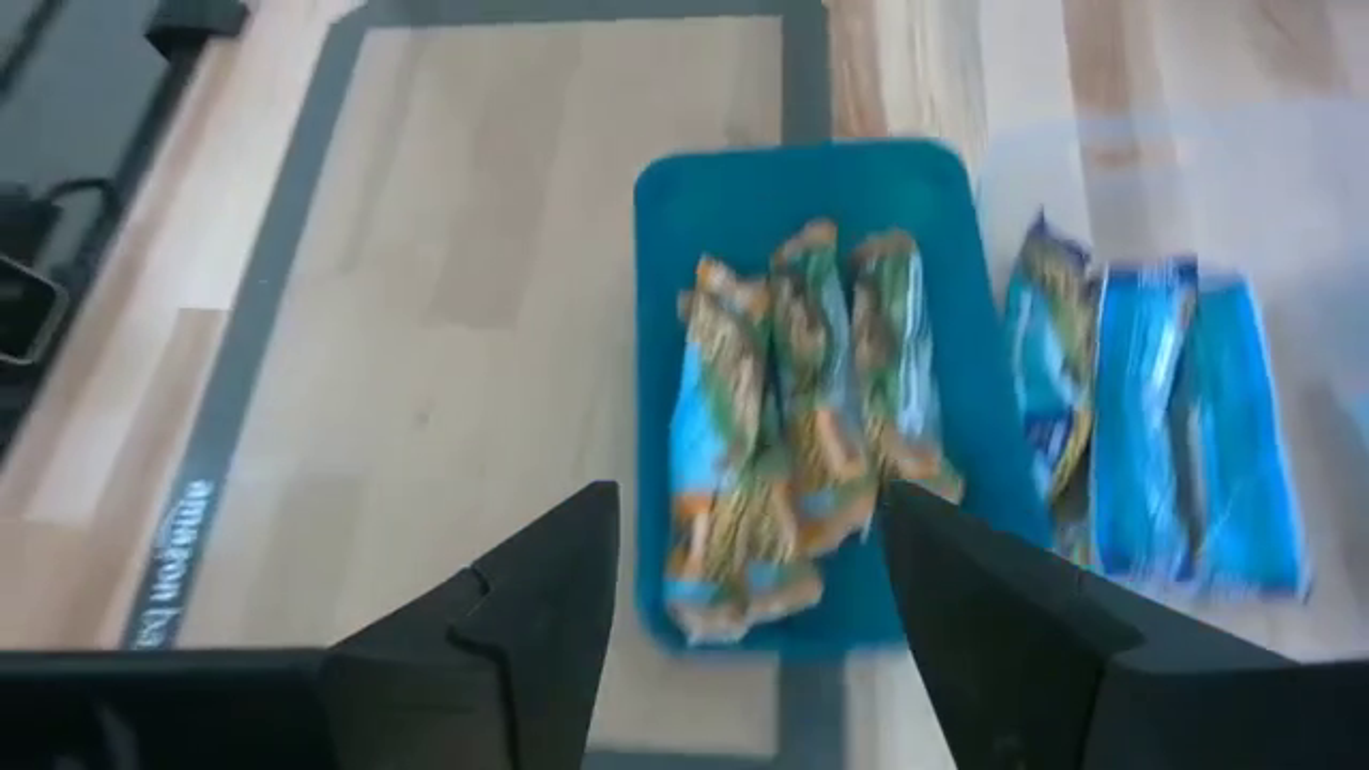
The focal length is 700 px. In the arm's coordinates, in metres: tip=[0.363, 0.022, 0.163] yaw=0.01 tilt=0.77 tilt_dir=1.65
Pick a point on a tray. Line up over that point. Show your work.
Tray: at (666, 255)
Spot straight below the gripper: (742, 605)
Error right in the picture ≈ -0.028 m
Error up in the picture ≈ 0.133 m
Picture right, in the arm's axes = (cos(yaw), sin(yaw)) = (cos(0.01), sin(0.01)) = (1.000, 0.010)
Picture up, in the arm's axes = (-sin(yaw), cos(yaw)) = (-0.010, 1.000)
Move = error right · picture right + error up · picture up = -0.028 · (1.000, 0.010) + 0.133 · (-0.010, 1.000) = (-0.029, 0.133) m
Target = tip + move = (0.363, 0.022) + (-0.029, 0.133) = (0.334, 0.155) m
Length of the move = √((-0.029)² + 0.133²) = 0.136 m
Lined up to begin with (within 0.02 m)? 0.136 ≥ 0.02, so no
